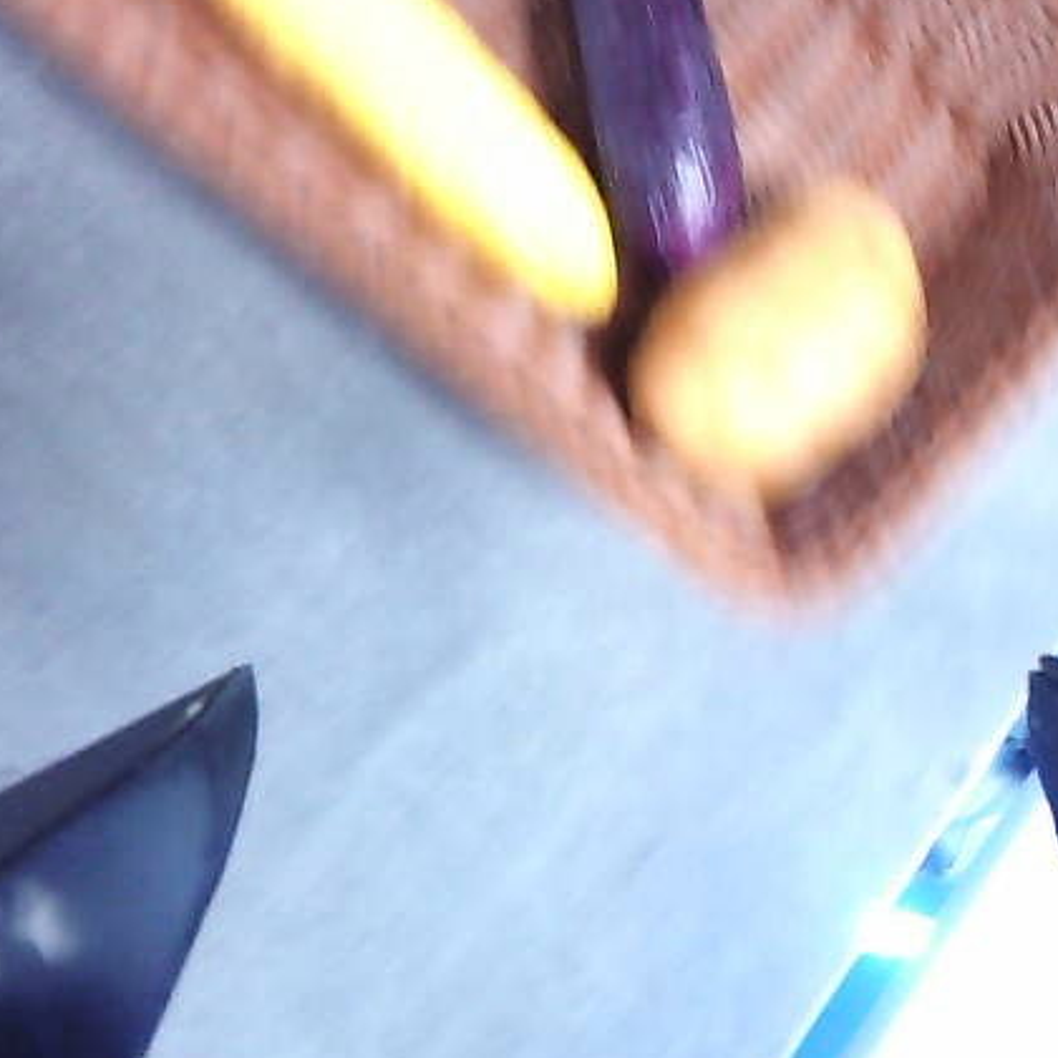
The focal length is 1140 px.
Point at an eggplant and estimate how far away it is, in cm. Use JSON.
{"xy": [653, 76], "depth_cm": 32.4}
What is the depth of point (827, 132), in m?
0.387
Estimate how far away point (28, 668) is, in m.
0.355
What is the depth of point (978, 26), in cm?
37.4
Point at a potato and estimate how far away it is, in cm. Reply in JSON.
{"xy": [774, 353], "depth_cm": 31.0}
